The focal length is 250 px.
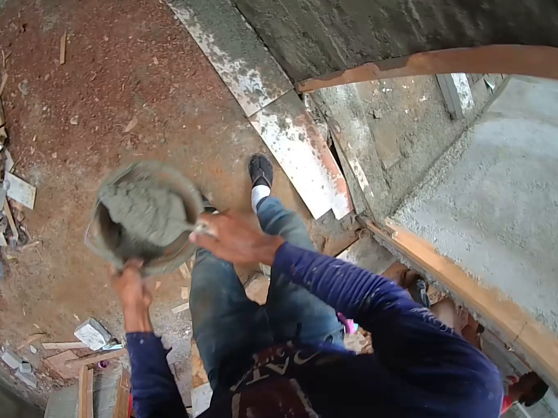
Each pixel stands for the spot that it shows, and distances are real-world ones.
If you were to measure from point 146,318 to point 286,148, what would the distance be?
3.155ft

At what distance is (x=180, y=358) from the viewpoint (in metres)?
1.488

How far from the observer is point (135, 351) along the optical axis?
0.342 meters

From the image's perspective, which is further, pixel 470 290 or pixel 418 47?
pixel 470 290

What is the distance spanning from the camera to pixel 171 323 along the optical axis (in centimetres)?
137.3

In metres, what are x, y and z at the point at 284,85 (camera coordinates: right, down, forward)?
(0.034, -0.541, 1.018)

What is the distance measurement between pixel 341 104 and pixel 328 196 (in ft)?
1.635

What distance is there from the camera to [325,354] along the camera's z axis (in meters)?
0.286

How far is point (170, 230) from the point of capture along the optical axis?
0.427 meters

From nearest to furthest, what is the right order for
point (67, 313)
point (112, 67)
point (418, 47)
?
1. point (418, 47)
2. point (112, 67)
3. point (67, 313)

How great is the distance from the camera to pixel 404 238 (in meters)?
1.127

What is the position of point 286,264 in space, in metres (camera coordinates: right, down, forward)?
(0.013, 0.091, 0.410)

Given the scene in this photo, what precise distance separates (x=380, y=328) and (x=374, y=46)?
1.876 feet

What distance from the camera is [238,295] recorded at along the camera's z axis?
0.699m

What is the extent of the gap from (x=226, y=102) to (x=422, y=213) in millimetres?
1167

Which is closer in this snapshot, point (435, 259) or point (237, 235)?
point (237, 235)

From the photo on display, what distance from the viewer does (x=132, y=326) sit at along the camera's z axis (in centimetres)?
36.5

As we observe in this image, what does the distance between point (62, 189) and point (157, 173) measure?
89.9cm

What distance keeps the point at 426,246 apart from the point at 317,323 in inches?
30.80

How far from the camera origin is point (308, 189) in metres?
1.311

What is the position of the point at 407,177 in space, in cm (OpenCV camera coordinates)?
(83.0, -19.3, 147.3)

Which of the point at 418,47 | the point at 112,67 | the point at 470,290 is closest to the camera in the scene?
the point at 418,47
